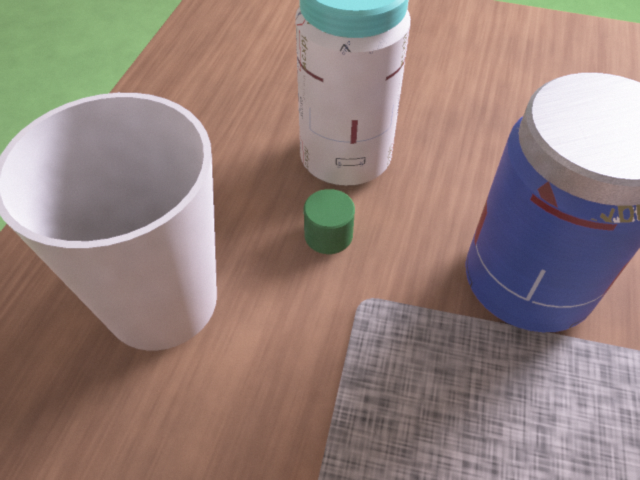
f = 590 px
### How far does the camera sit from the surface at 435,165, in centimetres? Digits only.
38.6

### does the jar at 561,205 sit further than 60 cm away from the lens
No

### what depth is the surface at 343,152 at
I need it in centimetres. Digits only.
34.5

